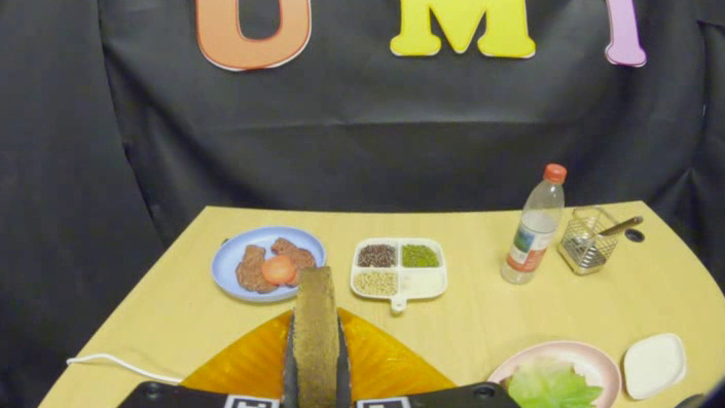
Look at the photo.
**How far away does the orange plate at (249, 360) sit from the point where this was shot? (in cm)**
It's 9.7 cm away.

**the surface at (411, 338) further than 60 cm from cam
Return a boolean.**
false

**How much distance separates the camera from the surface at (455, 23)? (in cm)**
The depth is 63.7 cm.

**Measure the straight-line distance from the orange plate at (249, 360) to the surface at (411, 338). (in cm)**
Somewhere around 39.1 cm.

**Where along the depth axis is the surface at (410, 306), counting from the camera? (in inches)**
Depth: 19.5 in.

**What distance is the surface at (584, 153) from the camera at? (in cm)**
79.0 cm from the camera.

